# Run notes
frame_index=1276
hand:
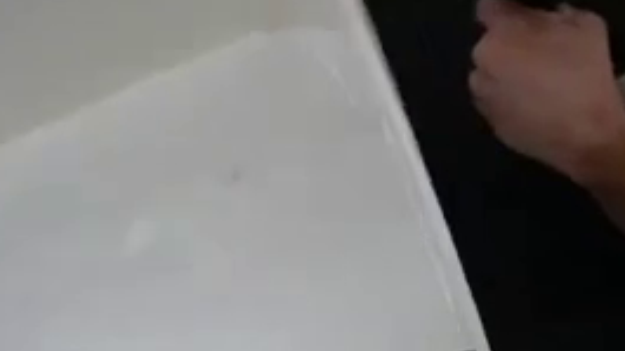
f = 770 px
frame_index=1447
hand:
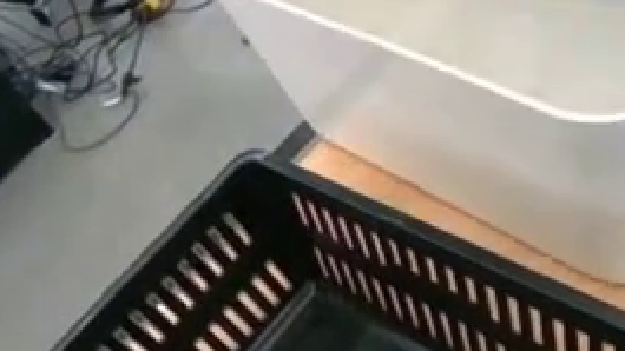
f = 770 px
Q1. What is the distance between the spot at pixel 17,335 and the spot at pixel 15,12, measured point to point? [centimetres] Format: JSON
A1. {"result_cm": 142.0}

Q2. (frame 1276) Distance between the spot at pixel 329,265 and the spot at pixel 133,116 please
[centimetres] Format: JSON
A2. {"result_cm": 7.4}

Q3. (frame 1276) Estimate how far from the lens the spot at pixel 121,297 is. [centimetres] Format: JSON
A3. {"result_cm": 18.8}

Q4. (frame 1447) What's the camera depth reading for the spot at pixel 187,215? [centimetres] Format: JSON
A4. {"result_cm": 23.7}

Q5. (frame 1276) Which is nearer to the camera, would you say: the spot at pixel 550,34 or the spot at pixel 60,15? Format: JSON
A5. {"result": "spot at pixel 60,15"}

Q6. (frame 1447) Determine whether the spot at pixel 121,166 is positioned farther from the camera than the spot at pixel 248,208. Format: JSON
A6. {"result": true}

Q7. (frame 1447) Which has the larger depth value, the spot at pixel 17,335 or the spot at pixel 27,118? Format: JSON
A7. {"result": "spot at pixel 27,118"}

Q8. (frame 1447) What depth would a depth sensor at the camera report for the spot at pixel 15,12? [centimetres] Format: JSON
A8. {"result_cm": 291.4}

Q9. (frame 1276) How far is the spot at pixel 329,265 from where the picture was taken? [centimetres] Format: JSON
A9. {"result_cm": 17.2}

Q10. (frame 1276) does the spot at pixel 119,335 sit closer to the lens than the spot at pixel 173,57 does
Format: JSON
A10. {"result": true}

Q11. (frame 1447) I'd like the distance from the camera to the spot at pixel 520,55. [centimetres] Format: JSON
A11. {"result_cm": 30.4}

